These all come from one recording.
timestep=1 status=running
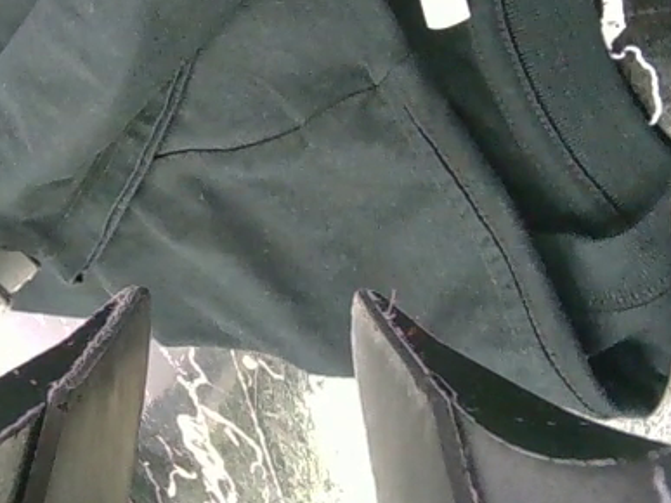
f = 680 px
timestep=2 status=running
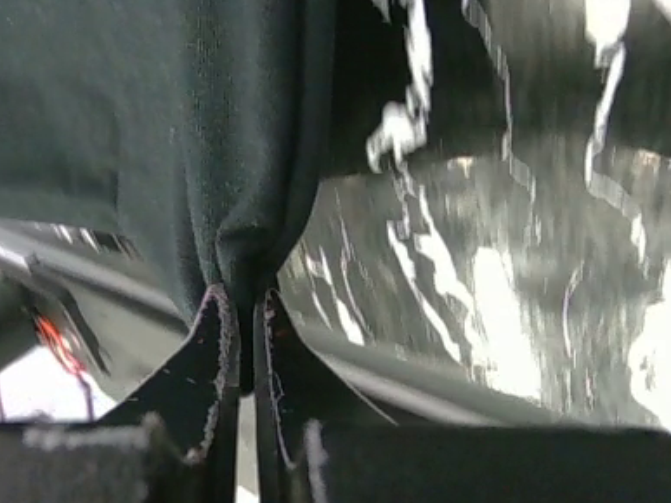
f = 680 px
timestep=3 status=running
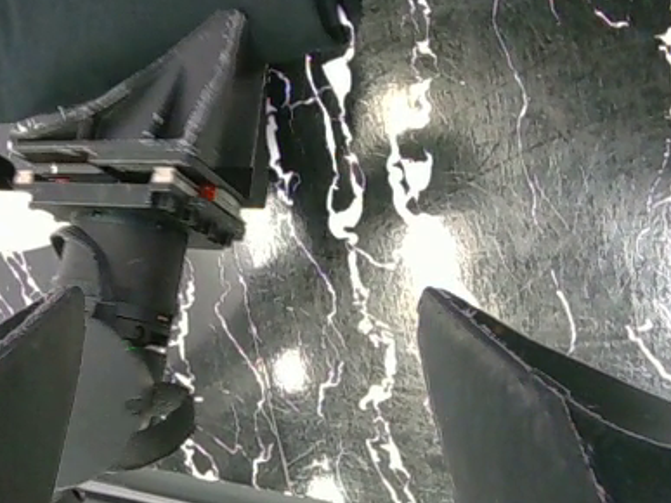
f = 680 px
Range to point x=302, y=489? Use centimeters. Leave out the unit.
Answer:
44.1
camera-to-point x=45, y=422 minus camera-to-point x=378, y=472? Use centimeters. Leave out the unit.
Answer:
-28.9
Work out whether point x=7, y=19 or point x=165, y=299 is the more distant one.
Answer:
point x=7, y=19
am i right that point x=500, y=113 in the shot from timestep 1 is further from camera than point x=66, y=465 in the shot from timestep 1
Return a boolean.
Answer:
True
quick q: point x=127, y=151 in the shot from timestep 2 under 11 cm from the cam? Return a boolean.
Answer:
False
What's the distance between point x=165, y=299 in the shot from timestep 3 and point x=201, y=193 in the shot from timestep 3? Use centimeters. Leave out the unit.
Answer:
5.1
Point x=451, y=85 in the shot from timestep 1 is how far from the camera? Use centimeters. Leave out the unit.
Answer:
18.3
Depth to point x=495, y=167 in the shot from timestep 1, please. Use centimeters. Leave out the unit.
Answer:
18.8
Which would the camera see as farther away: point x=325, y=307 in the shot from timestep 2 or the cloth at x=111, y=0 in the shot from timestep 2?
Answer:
point x=325, y=307 in the shot from timestep 2
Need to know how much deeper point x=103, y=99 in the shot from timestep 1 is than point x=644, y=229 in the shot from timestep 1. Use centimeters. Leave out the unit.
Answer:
4.7
